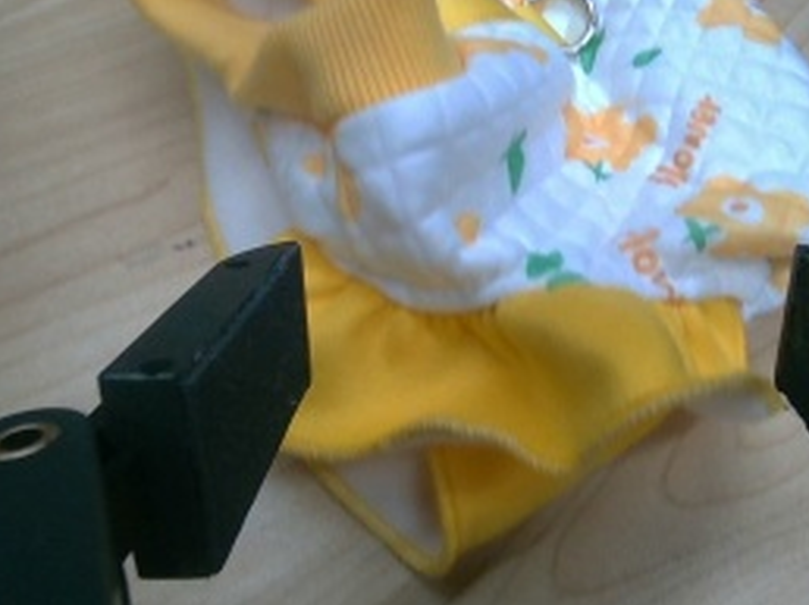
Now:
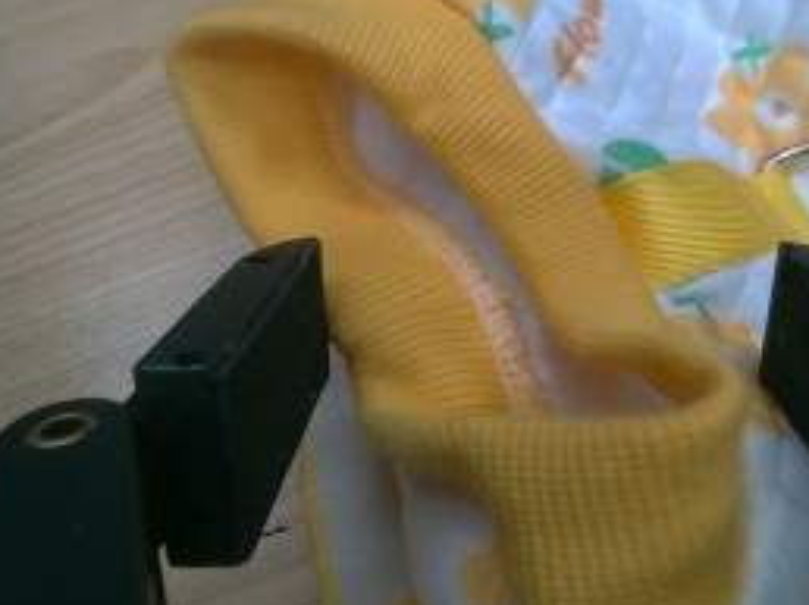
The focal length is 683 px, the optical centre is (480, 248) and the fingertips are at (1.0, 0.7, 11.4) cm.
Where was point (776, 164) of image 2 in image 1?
[530, 3]
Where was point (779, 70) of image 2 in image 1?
out of view
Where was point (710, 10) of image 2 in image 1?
out of view
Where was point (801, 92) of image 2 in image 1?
out of view
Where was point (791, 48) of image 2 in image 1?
out of view
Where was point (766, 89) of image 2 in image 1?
out of view
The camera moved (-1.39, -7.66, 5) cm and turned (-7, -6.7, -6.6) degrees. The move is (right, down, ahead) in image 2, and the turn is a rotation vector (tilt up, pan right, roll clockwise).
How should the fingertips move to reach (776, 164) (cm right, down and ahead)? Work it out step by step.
Same point in image 1: (530, 3)
Lens distortion: small
Corrected for the turn = (530, 3) rotated by (7, 6.7, 6.6) degrees = (651, -89)
Parallax in y = -89 - 164 = -253 px
Pixels from centre = -89 - 248 = -337 px
Depth = (focal length * move down - pixels from centre * move ahead) / parallax = (683 * (-7.66) - (-337) * 5) / (-253) = (-5231.78 - (-1685)) / (-253) = -3546.78 / (-253) = 14.0 cm
Right of the camera = (x - centre x) * depth / focal length = (776 - 480) * 14.0 / 683 = 6.1 cm
Down from the camera = (y - centre y) * depth / focal length = (164 - 248) * 14.0 / 683 = -1.7 cm
From the fingertips = (right, down, depth) - fingertips = (6.1, -1.7, 14.0) - (1.0, 0.7, 11.4) = (5.1, -2.4, 2.6) cm
Would the fingertips close on that exact spot? no
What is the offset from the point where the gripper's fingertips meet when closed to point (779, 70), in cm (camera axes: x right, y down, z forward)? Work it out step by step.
Same point in image 1: out of view, so can't triangulate
Depth by eye: about 14.2 cm
Right of the camera = (x - centre x) * depth / focal length = (779 - 480) * 14.2 / 683 = 6.2 cm
Down from the camera = (y - centre y) * depth / focal length = (70 - 248) * 14.2 / 683 = -3.7 cm
From the fingertips = (right, down, depth) - fingertips = (6.2, -3.7, 14.2) - (1.0, 0.7, 11.4) = (5.2, -4.4, 2.8) cm
Would the fingertips close on that exact spot? no
